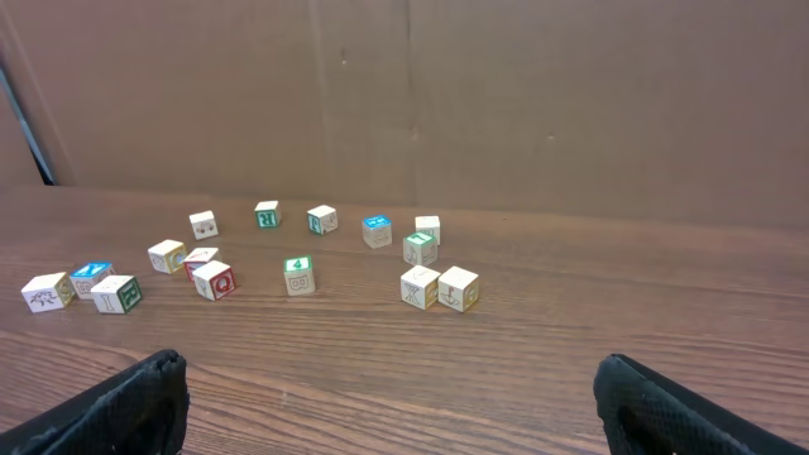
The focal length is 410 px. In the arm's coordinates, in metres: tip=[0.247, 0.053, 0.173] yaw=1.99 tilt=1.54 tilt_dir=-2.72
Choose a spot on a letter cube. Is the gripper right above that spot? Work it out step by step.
Letter cube: pixel (116, 292)
Going straight down, the gripper lands: below the picture
Error right in the picture ~ -0.303 m
Error up in the picture ~ 0.273 m
Picture right, in the arm's axes = (cos(yaw), sin(yaw)) = (cos(1.99), sin(1.99)) = (-0.407, 0.913)
Picture up, in the arm's axes = (-sin(yaw), cos(yaw)) = (-0.913, -0.407)
Move = error right * picture right + error up * picture up = -0.303 * (-0.407, 0.913) + 0.273 * (-0.913, -0.407) = (-0.126, -0.388) m
Target = tip + move = (0.247, 0.053) + (-0.126, -0.388) = (0.121, -0.335) m
Length of the move = sqrt((-0.126)**2 + (-0.388)**2) = 0.408 m
Lined up (within 0.02 m)? 0.408 >= 0.02, so no
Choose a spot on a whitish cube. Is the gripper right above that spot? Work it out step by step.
Whitish cube: pixel (420, 278)
Going straight down, the gripper lands: below the picture
Error right in the picture ~ 0.010 m
Error up in the picture ~ 0.273 m
Picture right, in the arm's axes = (cos(yaw), sin(yaw)) = (cos(1.99), sin(1.99)) = (-0.407, 0.913)
Picture up, in the arm's axes = (-sin(yaw), cos(yaw)) = (-0.913, -0.407)
Move = error right * picture right + error up * picture up = 0.010 * (-0.407, 0.913) + 0.273 * (-0.913, -0.407) = (-0.253, -0.102) m
Target = tip + move = (0.247, 0.053) + (-0.253, -0.102) = (-0.006, -0.049) m
Length of the move = sqrt((-0.253)**2 + (-0.102)**2) = 0.273 m
Lined up (within 0.02 m)? 0.273 >= 0.02, so no
